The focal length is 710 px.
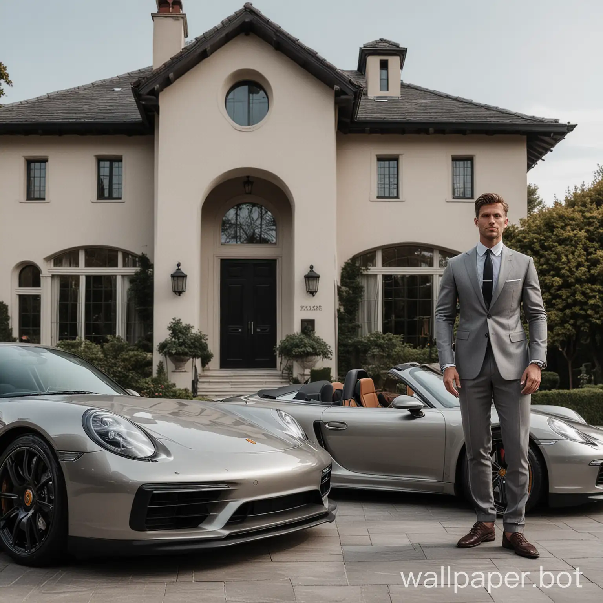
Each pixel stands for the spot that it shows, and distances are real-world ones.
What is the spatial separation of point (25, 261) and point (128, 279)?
252 centimetres

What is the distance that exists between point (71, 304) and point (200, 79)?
6.33 m

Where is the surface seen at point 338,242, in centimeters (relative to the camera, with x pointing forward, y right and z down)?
(1738, 92, -144)

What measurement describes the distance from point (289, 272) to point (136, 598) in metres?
14.0

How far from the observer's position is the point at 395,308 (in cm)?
1747

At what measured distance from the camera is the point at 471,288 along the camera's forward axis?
4277 millimetres

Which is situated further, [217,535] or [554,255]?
[554,255]

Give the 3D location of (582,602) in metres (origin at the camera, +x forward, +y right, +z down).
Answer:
(3.25, 1.29, 1.38)

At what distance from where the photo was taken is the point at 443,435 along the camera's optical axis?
214 inches

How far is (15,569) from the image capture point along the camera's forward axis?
374 cm

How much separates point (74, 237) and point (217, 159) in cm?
435

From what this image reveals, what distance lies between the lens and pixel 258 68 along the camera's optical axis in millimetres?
15812

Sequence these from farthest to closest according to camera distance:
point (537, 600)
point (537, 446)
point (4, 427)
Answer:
1. point (537, 446)
2. point (4, 427)
3. point (537, 600)

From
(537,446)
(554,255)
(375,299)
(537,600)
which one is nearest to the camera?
(537,600)

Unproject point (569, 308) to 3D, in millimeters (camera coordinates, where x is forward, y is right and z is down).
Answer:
(14500, 5485, 148)

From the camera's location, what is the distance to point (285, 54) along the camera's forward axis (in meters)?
15.8

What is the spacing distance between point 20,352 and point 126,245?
12.6 m

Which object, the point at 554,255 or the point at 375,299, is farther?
the point at 375,299

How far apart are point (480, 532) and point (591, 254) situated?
39.0 ft

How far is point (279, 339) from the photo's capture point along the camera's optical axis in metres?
17.1

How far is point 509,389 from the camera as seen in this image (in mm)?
4176

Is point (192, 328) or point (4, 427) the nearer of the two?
point (4, 427)

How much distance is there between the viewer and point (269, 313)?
56.7 ft
